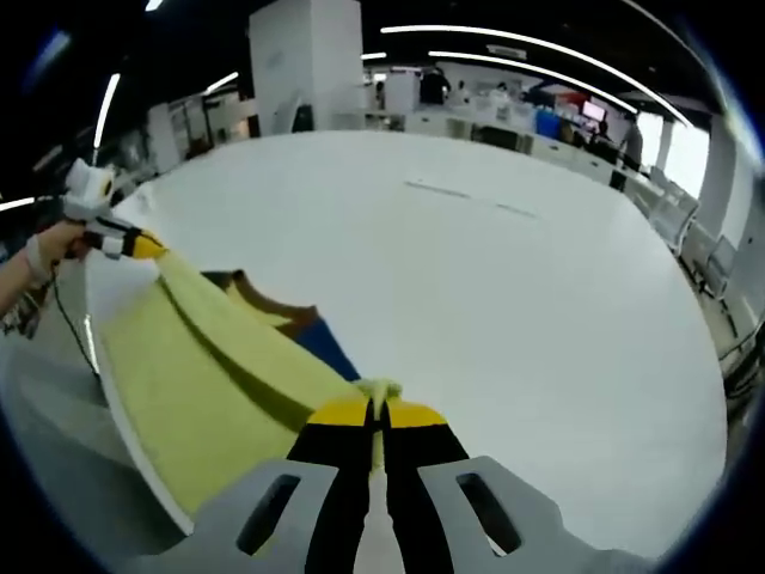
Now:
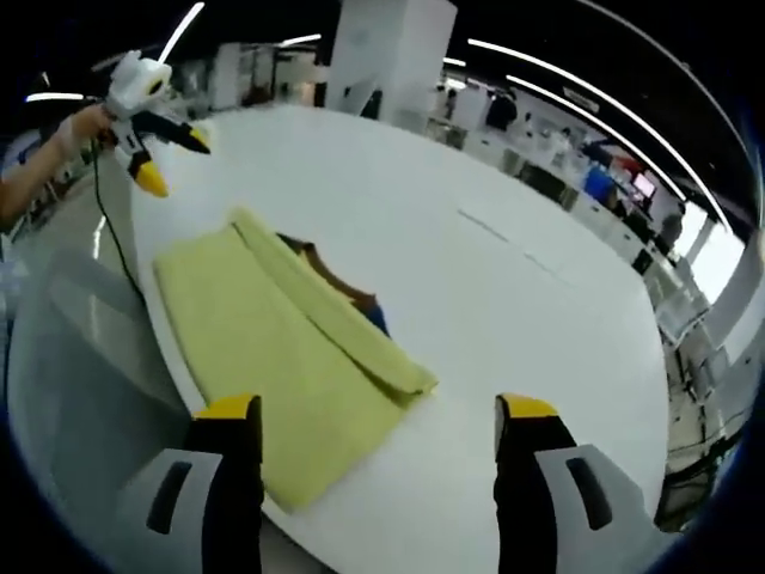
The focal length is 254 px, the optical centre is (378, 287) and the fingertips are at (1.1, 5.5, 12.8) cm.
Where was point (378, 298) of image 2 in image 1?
[319, 308]
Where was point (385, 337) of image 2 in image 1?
[314, 357]
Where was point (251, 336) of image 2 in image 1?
[181, 393]
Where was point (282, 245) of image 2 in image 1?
[206, 284]
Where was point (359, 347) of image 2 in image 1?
[281, 378]
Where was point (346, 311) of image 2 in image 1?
[267, 340]
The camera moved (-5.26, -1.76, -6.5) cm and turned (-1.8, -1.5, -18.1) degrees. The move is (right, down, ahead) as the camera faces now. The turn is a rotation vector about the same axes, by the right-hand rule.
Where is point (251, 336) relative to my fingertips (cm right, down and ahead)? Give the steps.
Same point in image 1: (181, 393)
Lens distortion: too large to triangulate
Depth by eye ≈ 22.7 cm
Right of the camera ≈ -12.5 cm
Down from the camera ≈ 4.8 cm
From the fingertips = (right, down, depth) - fingertips = (-12.5, 4.8, 22.7) - (1.1, 5.5, 12.8) = (-13.6, -0.7, 9.9) cm
Is that point where the fingertips would close? no
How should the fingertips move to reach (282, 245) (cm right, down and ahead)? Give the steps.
Same point in image 1: (206, 284)
Lens distortion: too large to triangulate
Depth by eye ≈ 31.5 cm
Right of the camera ≈ -12.5 cm
Down from the camera ≈ -5.5 cm
From the fingertips = (right, down, depth) - fingertips = (-12.5, -5.5, 31.5) - (1.1, 5.5, 12.8) = (-13.6, -11.0, 18.7) cm
Is that point where the fingertips would close? no
